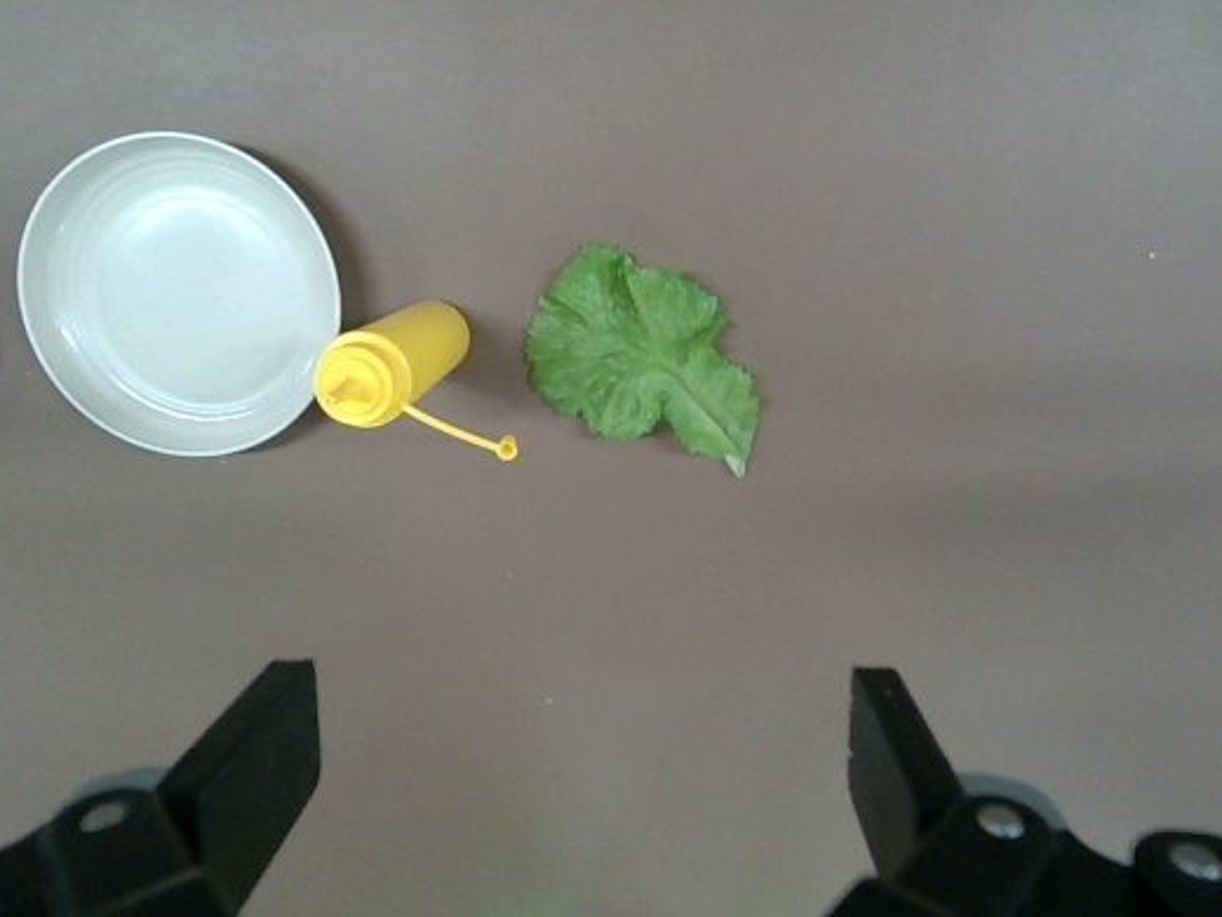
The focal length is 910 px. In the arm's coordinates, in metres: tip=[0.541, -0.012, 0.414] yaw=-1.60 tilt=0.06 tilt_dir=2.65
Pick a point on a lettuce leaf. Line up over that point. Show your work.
Lettuce leaf: at (623, 353)
Where the gripper would land: (645, 344)
Gap right in the picture ≈ -0.014 m
Gap up in the picture ≈ -0.005 m
Picture right, in the arm's axes = (cos(yaw), sin(yaw)) = (cos(-1.60), sin(-1.60)) = (-0.029, -1.000)
Picture up, in the arm's axes = (-sin(yaw), cos(yaw)) = (1.000, -0.029)
Move = gap right * picture right + gap up * picture up = -0.014 * (-0.029, -1.000) + (-0.005) * (1.000, -0.029) = (-0.005, 0.014) m
Goal = tip + move = (0.541, -0.012) + (-0.005, 0.014) = (0.536, 0.002) m
Length of the move = sqrt((-0.005)^2 + 0.014^2) = 0.015 m
Lined up before moving (within 0.02 m)? 0.015 < 0.02, so yes
